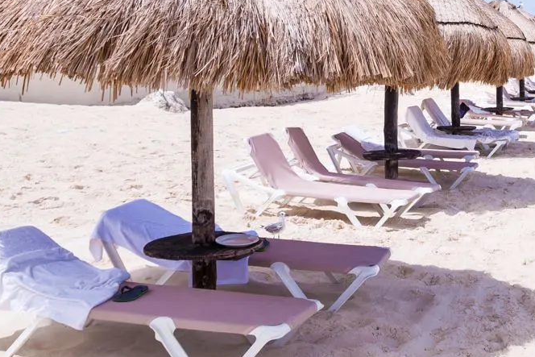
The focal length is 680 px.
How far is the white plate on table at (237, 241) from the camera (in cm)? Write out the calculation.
Edge pixels: (215, 240), (260, 240)
Real span: about 26.9 cm
Apparent span = 260 - 215 = 45 px
Depth = focal length * real span / apparent span = 680 * 26.9 / 45 = 406.5 cm
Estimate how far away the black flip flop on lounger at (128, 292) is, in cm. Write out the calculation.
Edge pixels: (114, 294), (148, 292)
Real span: about 17.1 cm
Apparent span = sqrt((148 - 114)^2 + (294 - 292)^2) = 34 px
Depth = focal length * real span / apparent span = 680 * 17.1 / 34 = 342.0 cm
